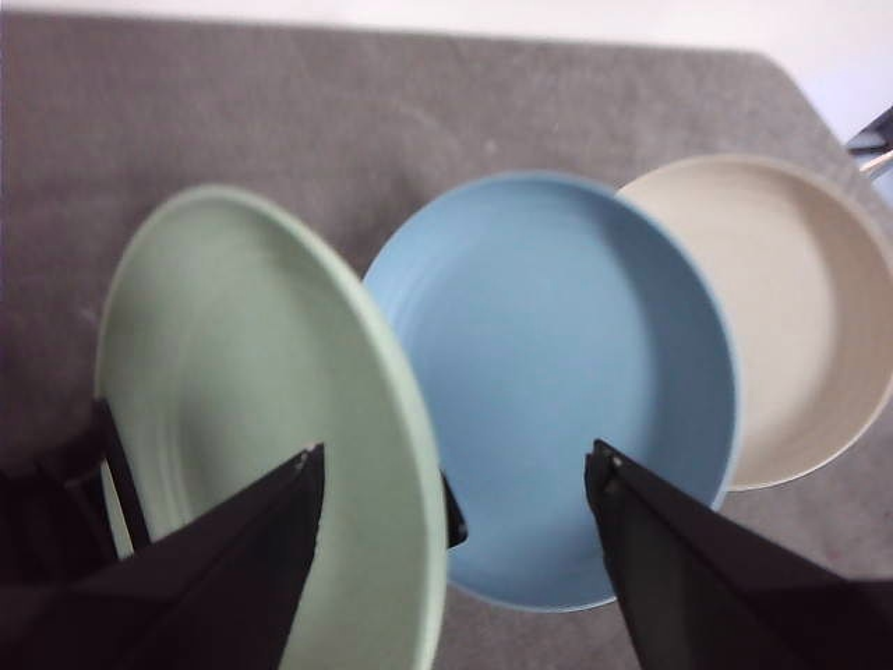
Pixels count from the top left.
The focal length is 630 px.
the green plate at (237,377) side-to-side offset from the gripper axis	0.083 m left
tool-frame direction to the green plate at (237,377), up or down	down
